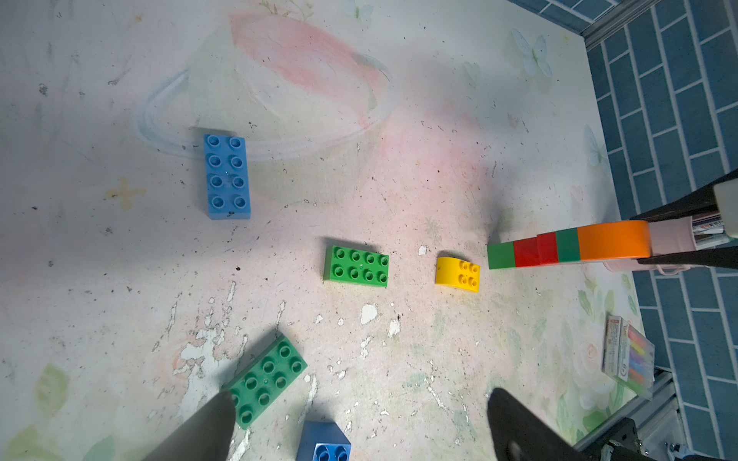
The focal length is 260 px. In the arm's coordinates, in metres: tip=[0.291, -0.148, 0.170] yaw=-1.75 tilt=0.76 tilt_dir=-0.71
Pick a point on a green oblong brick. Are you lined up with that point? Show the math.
Green oblong brick: pixel (356, 265)
Spot straight below the gripper: (287, 336)
Gap right in the picture ≈ 0.061 m
Gap up in the picture ≈ 0.060 m
Picture right, in the arm's axes = (cos(yaw), sin(yaw)) = (cos(-1.75), sin(-1.75)) = (-0.178, -0.984)
Picture up, in the arm's axes = (-sin(yaw), cos(yaw)) = (0.984, -0.178)
Move = gap right * picture right + gap up * picture up = 0.061 * (-0.178, -0.984) + 0.060 * (0.984, -0.178) = (0.048, -0.071) m
Goal = tip + move = (0.291, -0.148) + (0.048, -0.071) = (0.339, -0.219) m
Length of the move = sqrt(0.048^2 + (-0.071)^2) = 0.086 m
Lined up (within 0.02 m)? 0.086 >= 0.02, so no
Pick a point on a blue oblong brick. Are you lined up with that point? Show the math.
Blue oblong brick: pixel (227, 176)
Spot straight below the gripper: (287, 336)
Gap right in the picture ≈ -0.055 m
Gap up in the picture ≈ 0.124 m
Picture right, in the arm's axes = (cos(yaw), sin(yaw)) = (cos(-1.75), sin(-1.75)) = (-0.178, -0.984)
Picture up, in the arm's axes = (-sin(yaw), cos(yaw)) = (0.984, -0.178)
Move = gap right * picture right + gap up * picture up = -0.055 * (-0.178, -0.984) + 0.124 * (0.984, -0.178) = (0.132, 0.032) m
Goal = tip + move = (0.291, -0.148) + (0.132, 0.032) = (0.423, -0.116) m
Length of the move = sqrt(0.132^2 + 0.032^2) = 0.136 m
Lined up (within 0.02 m)? 0.136 >= 0.02, so no
